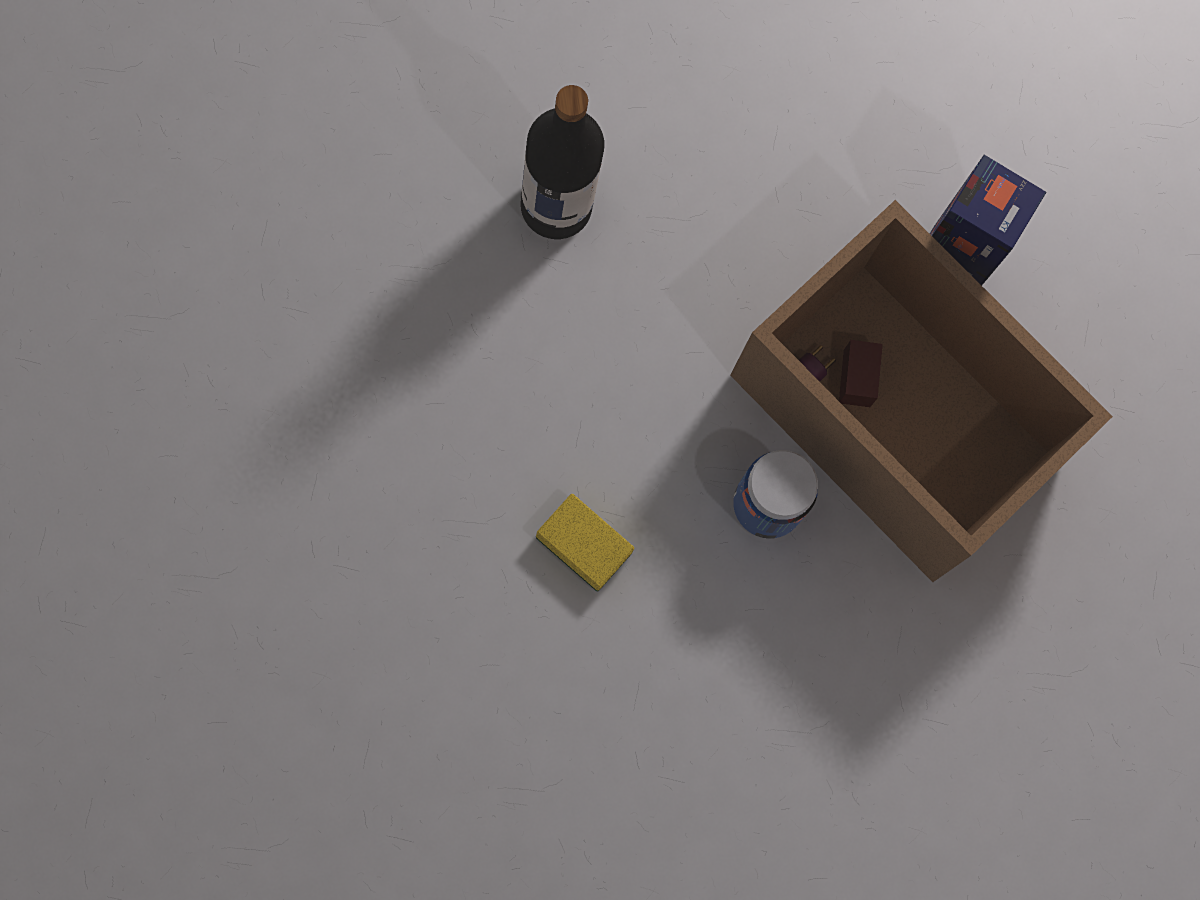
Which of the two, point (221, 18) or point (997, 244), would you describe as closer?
point (997, 244)

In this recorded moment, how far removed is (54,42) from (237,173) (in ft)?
0.795

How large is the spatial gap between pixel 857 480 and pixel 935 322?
19.9 cm

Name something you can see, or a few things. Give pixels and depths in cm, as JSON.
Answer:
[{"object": "block", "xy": [860, 373], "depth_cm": 223.6}, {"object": "box", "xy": [987, 217], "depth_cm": 209.1}]

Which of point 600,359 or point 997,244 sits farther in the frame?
point 600,359

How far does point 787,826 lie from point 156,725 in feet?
2.088

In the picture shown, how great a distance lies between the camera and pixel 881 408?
2.272 metres

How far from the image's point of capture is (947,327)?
7.352 ft

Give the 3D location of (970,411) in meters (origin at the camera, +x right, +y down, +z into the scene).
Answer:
(0.388, -0.040, 2.278)

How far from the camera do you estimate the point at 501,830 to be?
2.156 metres

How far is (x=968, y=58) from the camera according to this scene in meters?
2.365

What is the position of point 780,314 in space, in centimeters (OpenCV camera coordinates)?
(17.5, -13.2, 211.1)

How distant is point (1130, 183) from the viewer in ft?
7.700

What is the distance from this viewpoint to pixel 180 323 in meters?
2.243

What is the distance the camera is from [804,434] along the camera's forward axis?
7.269 ft

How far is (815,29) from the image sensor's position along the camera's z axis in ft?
7.743

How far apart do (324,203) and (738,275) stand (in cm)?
44.2
